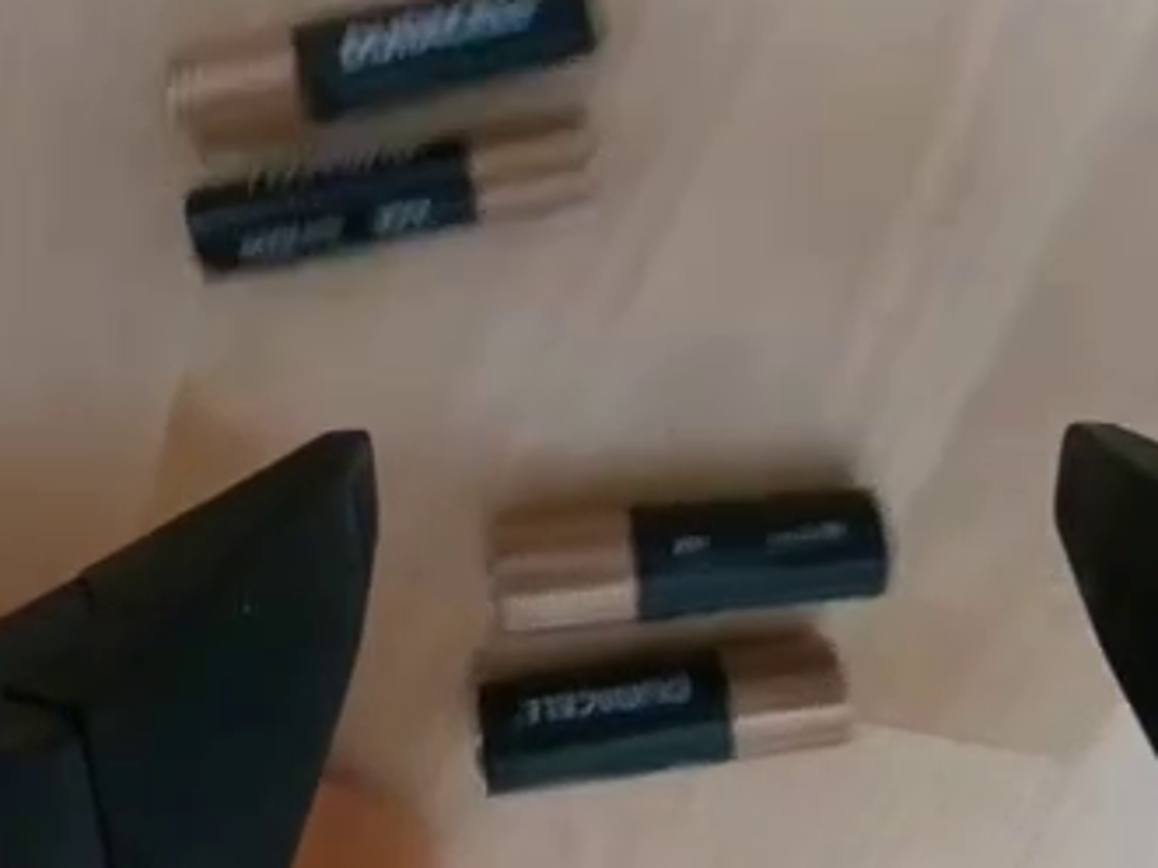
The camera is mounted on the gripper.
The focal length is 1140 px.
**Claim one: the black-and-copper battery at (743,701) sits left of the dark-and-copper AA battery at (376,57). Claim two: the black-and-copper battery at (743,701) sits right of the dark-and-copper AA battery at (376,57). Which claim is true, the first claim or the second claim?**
the second claim

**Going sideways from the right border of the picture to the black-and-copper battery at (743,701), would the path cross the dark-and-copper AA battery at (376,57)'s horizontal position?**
no

